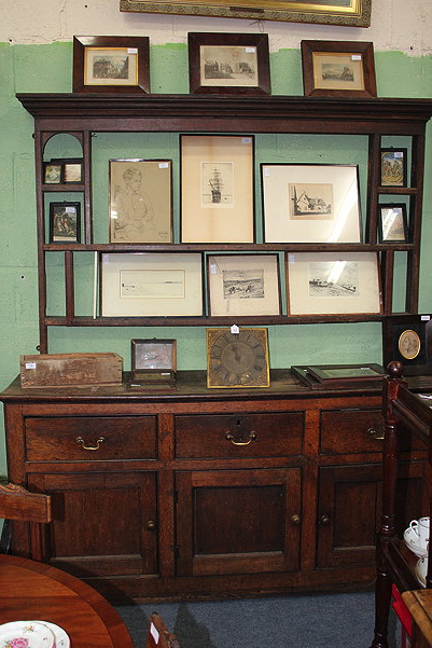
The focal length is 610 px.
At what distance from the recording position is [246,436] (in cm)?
264

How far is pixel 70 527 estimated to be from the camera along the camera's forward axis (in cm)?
263

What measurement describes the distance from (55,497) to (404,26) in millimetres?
2726

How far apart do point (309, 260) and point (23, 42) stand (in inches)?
65.8

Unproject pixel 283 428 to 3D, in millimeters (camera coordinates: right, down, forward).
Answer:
(294, 453, 2654)

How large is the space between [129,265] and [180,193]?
418 mm

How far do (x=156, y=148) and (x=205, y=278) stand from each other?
0.66 metres

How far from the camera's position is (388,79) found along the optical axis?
3.01 m

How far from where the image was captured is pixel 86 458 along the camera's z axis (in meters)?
2.60

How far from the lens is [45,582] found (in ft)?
4.74

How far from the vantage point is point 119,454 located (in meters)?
2.61

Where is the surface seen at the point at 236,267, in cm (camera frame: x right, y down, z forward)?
(10, -27, 296)

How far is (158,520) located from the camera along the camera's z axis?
104 inches

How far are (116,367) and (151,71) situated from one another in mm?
1395

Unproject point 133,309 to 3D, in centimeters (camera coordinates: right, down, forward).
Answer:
(-39, -7, 292)

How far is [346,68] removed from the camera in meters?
2.90

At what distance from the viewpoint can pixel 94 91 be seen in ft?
9.09

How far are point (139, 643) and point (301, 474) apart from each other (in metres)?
0.94
